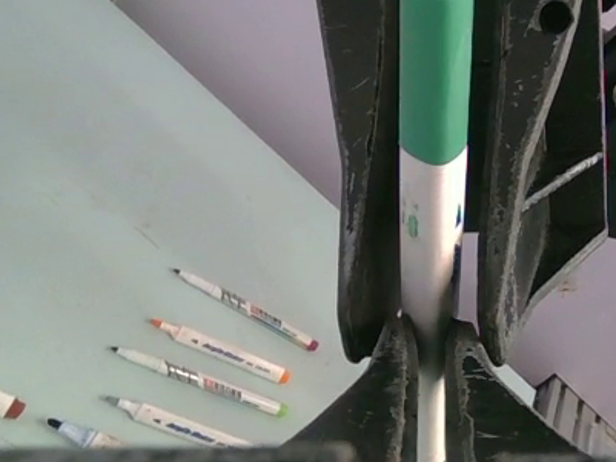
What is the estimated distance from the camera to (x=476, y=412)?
8.7 cm

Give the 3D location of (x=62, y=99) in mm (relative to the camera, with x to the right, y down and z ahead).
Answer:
(-210, -116, 642)

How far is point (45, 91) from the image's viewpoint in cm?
63.4

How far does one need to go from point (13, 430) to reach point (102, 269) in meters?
0.145

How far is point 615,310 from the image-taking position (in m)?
0.715

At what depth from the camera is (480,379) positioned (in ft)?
0.330

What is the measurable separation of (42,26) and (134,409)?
1.384 feet

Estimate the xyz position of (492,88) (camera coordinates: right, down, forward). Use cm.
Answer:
(4.2, -3.3, 14.7)

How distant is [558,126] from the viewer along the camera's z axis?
171 millimetres

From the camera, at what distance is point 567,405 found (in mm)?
739

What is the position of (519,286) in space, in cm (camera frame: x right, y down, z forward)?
(4.8, 1.2, 14.4)

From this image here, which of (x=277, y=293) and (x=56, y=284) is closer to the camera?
(x=56, y=284)

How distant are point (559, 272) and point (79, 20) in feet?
2.260

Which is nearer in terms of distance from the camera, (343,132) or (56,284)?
(343,132)

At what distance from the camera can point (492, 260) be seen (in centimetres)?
12.6

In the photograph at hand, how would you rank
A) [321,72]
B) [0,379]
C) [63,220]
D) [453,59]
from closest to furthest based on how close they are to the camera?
[453,59] → [0,379] → [63,220] → [321,72]

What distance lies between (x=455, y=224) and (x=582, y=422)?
718 mm

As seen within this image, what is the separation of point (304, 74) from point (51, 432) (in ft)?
1.618

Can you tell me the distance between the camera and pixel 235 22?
2.622 ft

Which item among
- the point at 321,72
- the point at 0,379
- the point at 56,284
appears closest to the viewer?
the point at 0,379

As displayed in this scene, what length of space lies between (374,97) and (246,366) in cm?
39.6

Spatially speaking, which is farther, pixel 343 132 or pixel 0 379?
pixel 0 379

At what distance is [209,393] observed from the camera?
0.495 metres
